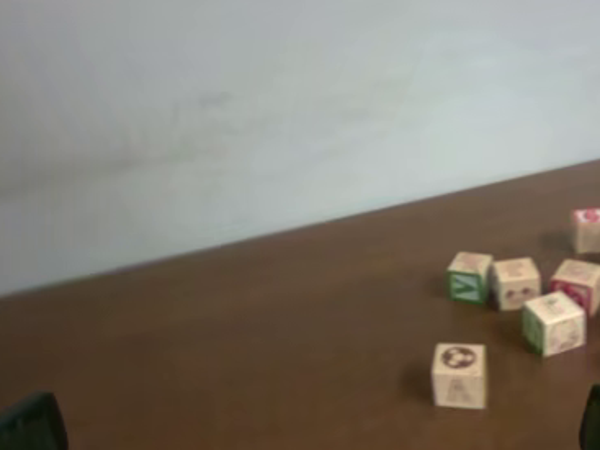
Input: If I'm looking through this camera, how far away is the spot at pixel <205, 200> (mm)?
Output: Its depth is about 634 mm.
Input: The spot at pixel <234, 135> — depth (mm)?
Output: About 606 mm from the camera.
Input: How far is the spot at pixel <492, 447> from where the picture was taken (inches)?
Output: Around 12.1 in.
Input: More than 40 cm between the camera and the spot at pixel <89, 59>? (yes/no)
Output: Yes
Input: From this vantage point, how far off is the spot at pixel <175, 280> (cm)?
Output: 59.3 cm from the camera.
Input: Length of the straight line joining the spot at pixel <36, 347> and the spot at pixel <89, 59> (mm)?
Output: Looks like 297 mm.
